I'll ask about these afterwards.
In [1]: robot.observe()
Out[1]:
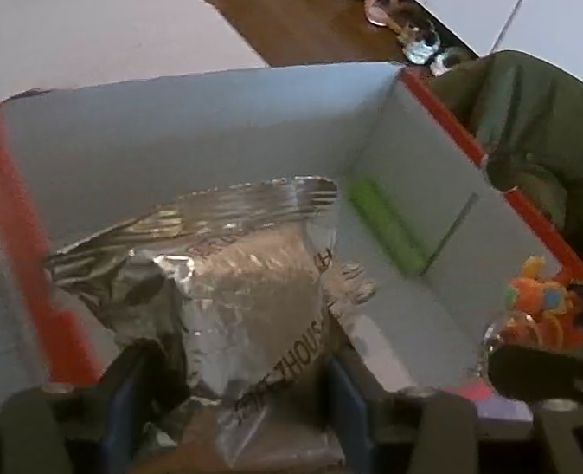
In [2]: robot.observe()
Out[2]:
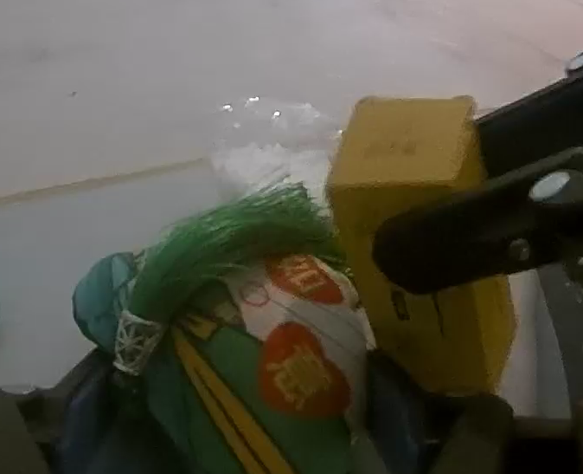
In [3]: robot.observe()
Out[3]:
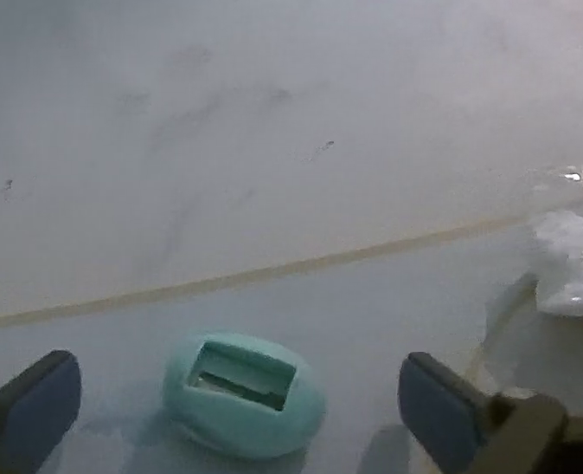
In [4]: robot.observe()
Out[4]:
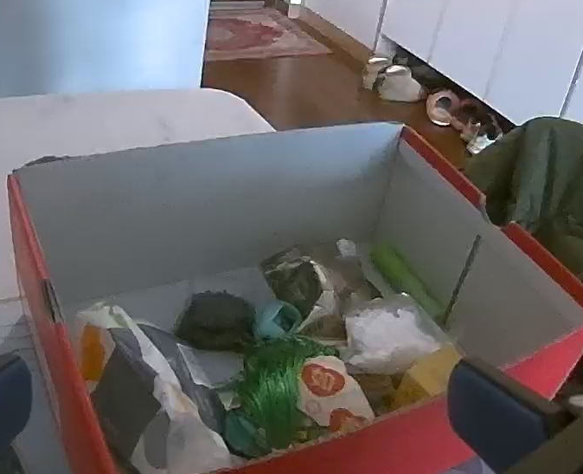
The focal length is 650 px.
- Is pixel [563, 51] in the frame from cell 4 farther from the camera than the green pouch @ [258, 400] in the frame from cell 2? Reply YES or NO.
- YES
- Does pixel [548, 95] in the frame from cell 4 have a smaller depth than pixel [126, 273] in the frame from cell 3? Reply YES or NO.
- NO
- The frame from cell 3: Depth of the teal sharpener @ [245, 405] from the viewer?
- ~5.7 inches
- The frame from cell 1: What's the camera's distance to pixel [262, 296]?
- ~5.6 inches
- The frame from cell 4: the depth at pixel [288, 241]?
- ~18.7 inches
